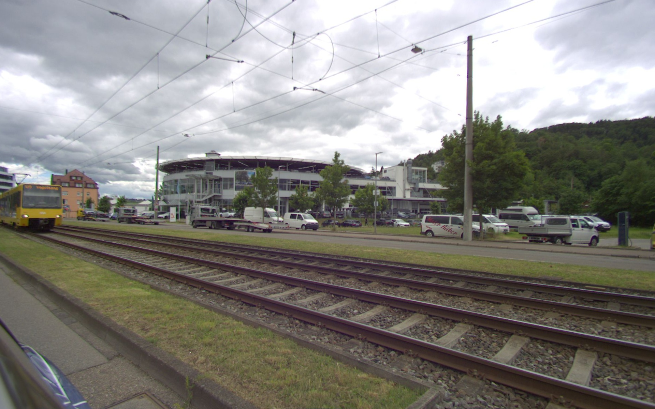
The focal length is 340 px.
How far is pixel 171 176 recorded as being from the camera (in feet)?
252

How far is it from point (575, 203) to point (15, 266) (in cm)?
8397

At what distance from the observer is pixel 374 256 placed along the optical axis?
10307 mm

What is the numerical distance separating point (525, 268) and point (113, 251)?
13.1 m

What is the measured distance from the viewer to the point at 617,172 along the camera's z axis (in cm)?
6646

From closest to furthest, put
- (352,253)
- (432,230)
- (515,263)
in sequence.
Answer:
(515,263) → (352,253) → (432,230)

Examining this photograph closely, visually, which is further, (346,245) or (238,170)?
(238,170)

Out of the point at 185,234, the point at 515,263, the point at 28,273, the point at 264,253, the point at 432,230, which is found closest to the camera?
the point at 28,273

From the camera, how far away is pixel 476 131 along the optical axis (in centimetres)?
2154

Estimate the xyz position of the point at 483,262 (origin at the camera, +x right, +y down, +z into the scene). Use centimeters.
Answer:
(408, 145, 861)

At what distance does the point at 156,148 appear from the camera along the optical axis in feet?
197

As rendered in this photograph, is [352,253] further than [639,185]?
No

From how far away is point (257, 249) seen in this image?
1305cm

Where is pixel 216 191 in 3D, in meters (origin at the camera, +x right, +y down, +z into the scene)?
(-21.38, -2.28, 68.63)

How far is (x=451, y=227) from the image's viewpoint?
1024 inches

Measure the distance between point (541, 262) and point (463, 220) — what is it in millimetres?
17602

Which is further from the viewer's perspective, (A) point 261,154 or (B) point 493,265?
(A) point 261,154

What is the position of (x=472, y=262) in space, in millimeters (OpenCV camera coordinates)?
(3827, 1457, 8648)

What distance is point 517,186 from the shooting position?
21.5 meters

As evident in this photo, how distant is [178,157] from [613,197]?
288 ft

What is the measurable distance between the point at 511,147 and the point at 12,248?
24751 millimetres

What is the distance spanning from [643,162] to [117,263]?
8441 cm

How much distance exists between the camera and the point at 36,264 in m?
7.95
